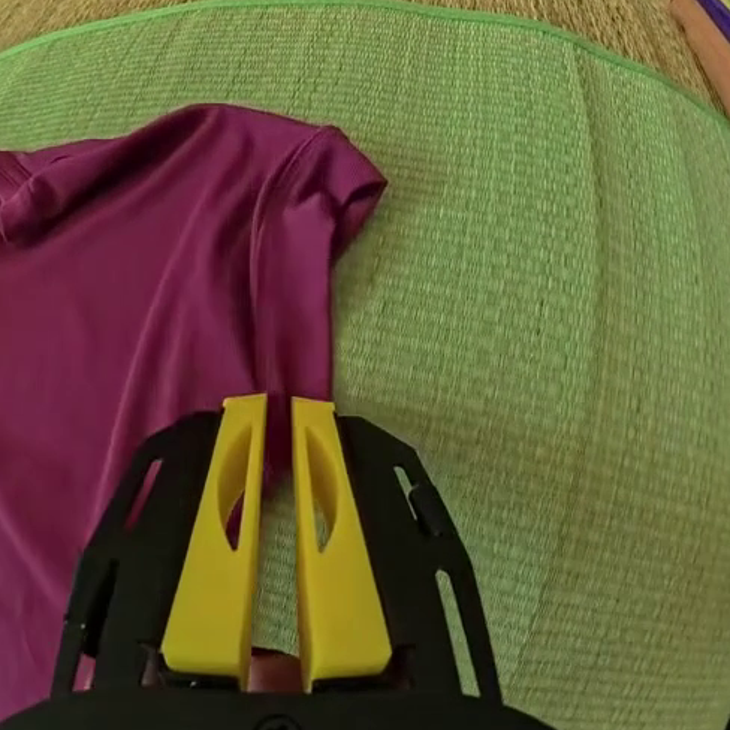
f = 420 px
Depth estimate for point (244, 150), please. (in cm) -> 24.4
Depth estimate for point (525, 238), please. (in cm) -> 24.1
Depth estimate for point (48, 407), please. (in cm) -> 21.6
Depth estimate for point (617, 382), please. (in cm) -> 22.4
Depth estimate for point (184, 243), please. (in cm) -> 23.1
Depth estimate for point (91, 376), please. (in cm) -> 22.1
